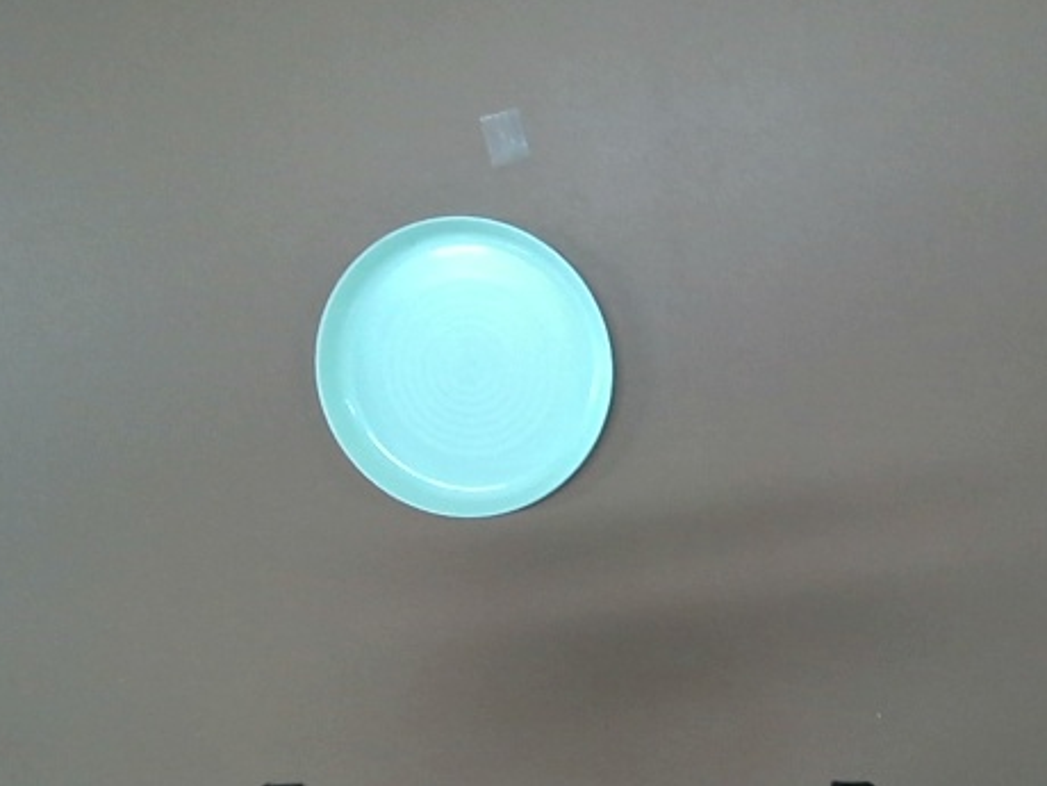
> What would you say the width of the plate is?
184 mm.
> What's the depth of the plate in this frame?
554 mm.
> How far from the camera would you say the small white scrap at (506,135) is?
531 mm.
